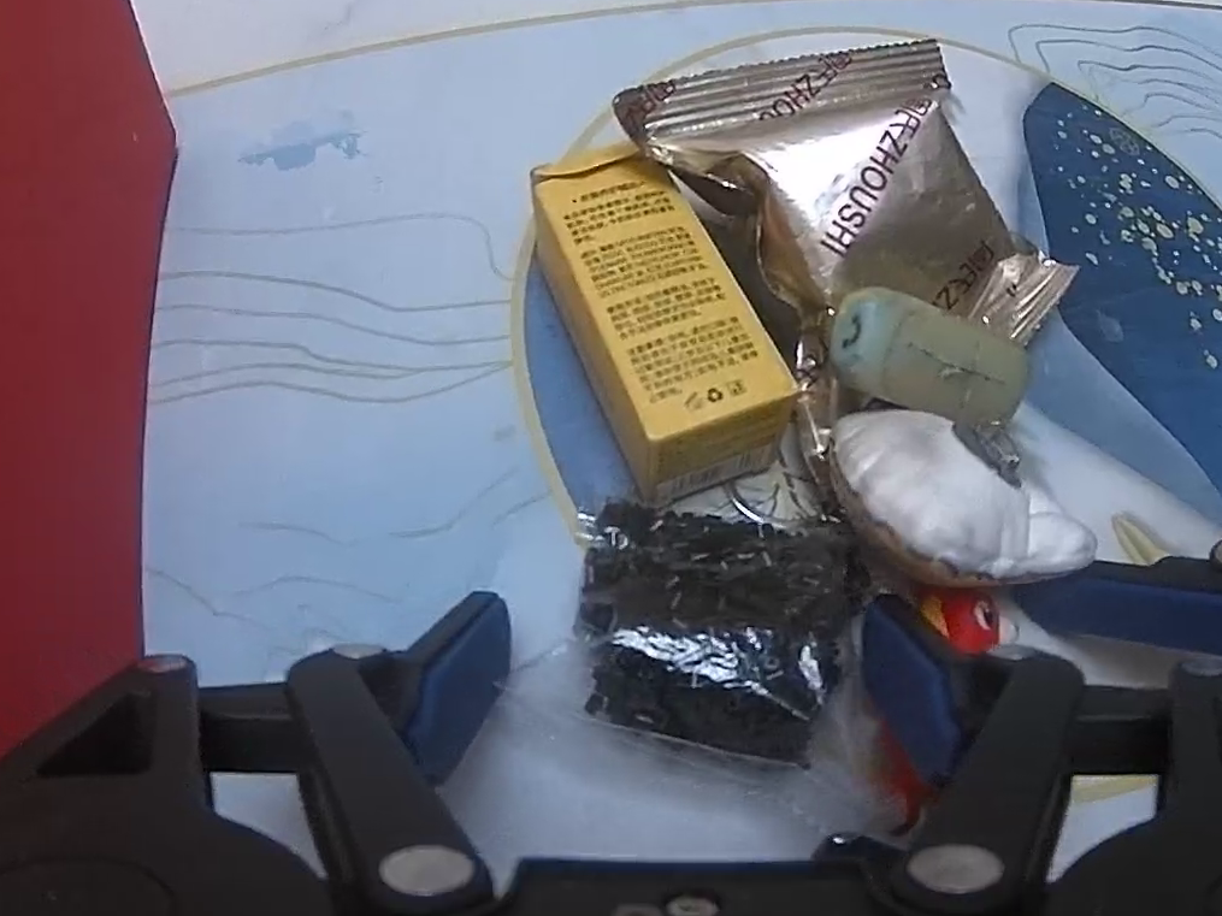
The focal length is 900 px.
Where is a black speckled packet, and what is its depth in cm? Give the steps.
Location: (710, 622)
Edges: (579, 616), (847, 647)
Apparent size = √((847 − 579)² + (647 − 616)²) = 270 px
Physical size ≈ 4.6 cm
Depth = focal length × physical size ÷ apparent size = 900 × 4.6 ÷ 270 = 15.3 cm
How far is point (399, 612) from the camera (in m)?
0.17
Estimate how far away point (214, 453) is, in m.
0.18
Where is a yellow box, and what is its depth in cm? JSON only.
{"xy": [690, 378], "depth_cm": 16.5}
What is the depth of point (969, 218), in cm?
19.2
